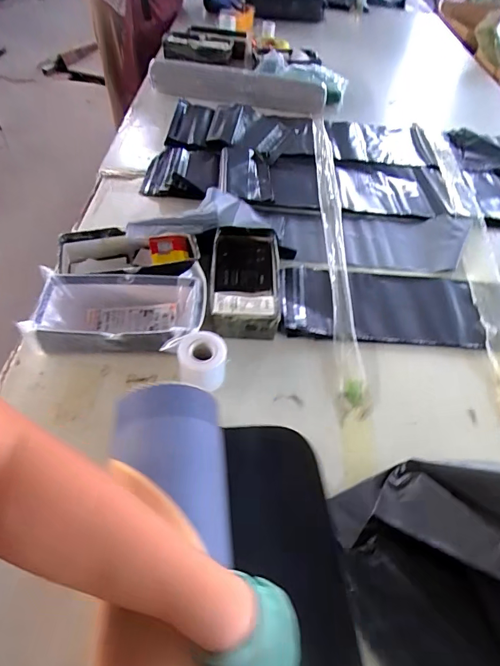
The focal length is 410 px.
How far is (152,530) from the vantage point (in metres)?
0.305

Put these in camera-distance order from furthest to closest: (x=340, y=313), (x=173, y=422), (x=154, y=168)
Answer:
(x=154, y=168)
(x=340, y=313)
(x=173, y=422)

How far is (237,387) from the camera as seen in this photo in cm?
59.4

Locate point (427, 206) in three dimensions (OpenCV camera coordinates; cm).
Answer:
(42.6, -30.3, 97.2)

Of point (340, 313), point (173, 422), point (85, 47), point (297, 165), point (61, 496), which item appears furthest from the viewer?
point (85, 47)

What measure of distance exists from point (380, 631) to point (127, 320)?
520 mm

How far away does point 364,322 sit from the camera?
695 mm

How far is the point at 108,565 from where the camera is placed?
292 mm

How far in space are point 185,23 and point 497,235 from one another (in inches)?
36.11

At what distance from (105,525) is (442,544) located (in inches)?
14.82

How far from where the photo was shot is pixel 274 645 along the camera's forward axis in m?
0.308

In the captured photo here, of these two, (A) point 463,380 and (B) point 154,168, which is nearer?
(A) point 463,380

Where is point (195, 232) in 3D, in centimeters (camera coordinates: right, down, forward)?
(-9.2, -16.8, 67.9)

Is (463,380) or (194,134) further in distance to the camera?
(194,134)

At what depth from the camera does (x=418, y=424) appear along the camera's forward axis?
583 millimetres

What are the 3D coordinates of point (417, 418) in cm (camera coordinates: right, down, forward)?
(24.4, 12.4, 59.0)

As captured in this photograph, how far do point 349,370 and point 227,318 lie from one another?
0.669 feet

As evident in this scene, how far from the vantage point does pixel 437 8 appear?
191.6 cm

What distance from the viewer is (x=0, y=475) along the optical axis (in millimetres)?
280

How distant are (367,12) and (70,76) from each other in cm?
123.3

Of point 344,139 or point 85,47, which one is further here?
point 85,47

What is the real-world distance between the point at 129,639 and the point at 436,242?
82.6 cm

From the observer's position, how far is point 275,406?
0.583 m
